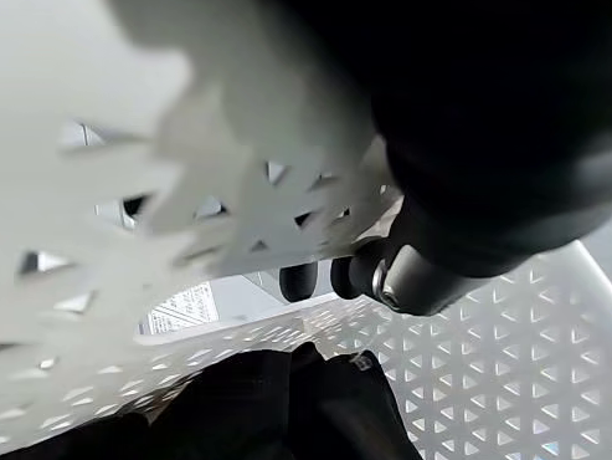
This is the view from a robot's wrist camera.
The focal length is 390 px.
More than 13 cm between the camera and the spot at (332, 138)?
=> No.
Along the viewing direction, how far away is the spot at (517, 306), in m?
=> It's roughly 0.216 m from the lens.
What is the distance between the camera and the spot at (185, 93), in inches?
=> 1.7 in.
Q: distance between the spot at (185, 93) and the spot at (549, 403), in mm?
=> Close to 239 mm.
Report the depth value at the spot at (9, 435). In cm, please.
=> Its depth is about 9.1 cm.
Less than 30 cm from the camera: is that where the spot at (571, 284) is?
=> Yes.
